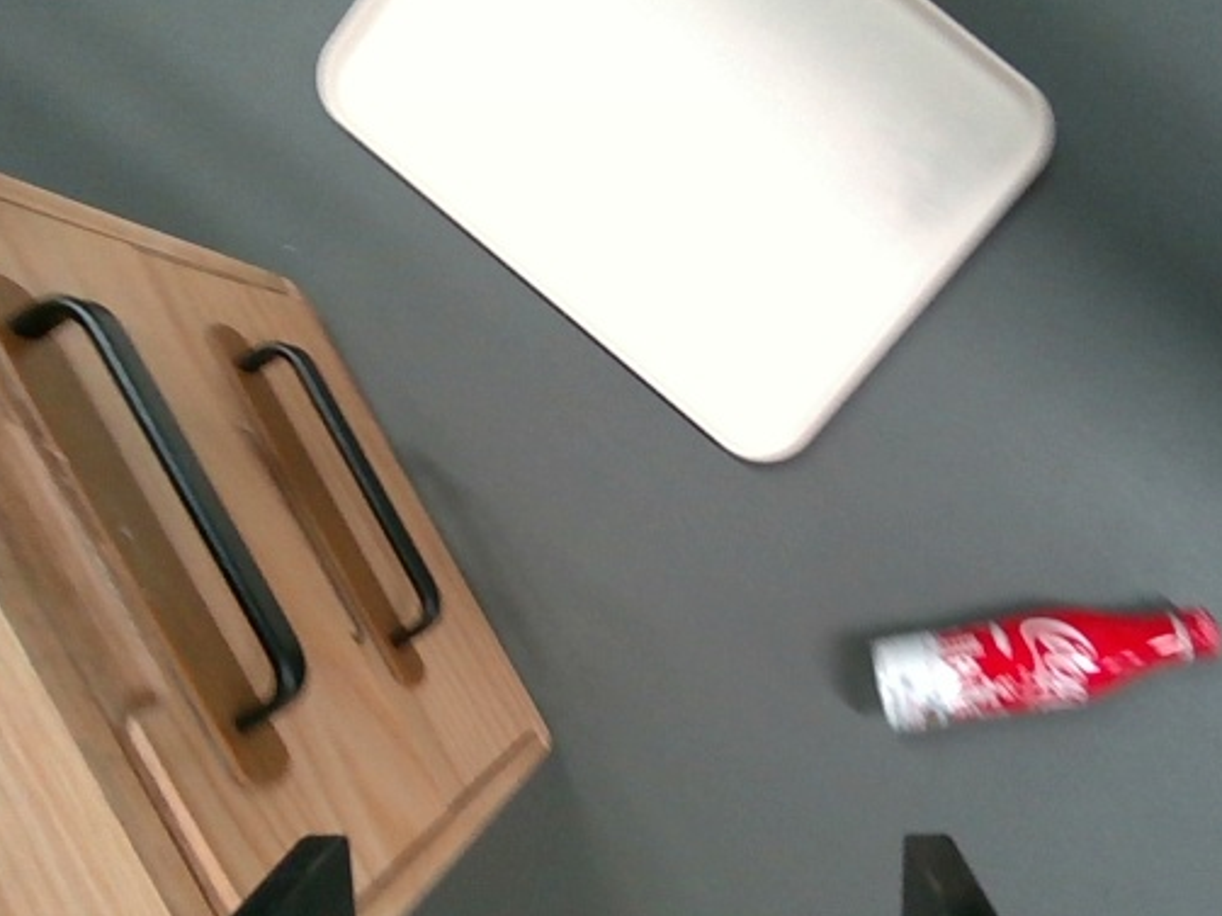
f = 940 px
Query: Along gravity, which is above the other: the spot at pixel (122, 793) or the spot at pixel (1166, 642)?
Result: spot at pixel (122, 793)
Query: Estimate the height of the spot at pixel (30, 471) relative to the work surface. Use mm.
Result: 297
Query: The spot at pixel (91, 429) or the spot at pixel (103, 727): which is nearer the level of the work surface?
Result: spot at pixel (91, 429)
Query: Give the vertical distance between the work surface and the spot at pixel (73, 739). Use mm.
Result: 332
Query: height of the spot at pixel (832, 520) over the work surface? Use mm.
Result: 0
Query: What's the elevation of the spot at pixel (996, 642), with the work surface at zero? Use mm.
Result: 28
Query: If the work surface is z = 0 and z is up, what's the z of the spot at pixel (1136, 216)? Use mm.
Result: 0
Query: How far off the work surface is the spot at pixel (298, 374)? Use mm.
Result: 112
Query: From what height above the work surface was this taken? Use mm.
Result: 571
